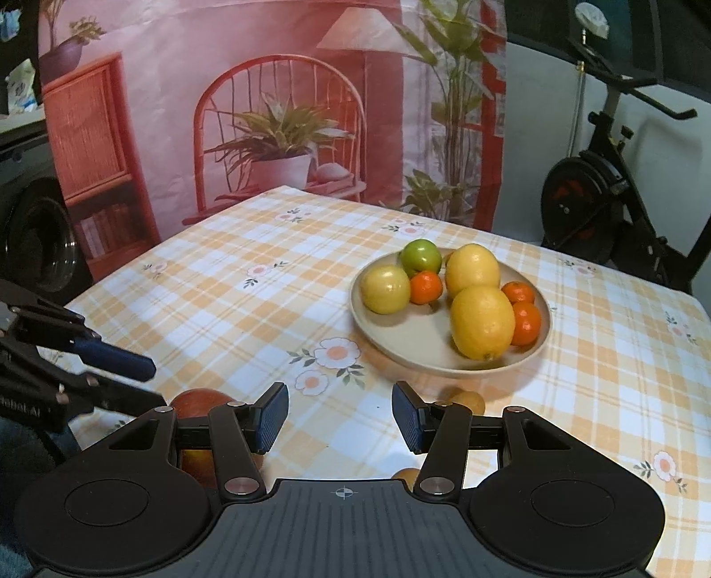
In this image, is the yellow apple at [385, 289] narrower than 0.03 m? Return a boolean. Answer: false
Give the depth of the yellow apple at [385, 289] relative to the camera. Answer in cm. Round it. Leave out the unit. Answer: 29
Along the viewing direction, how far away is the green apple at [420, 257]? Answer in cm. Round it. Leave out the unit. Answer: 33
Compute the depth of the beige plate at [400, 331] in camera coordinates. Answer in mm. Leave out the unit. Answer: 294
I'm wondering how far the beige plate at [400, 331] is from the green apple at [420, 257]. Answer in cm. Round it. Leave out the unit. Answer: 9
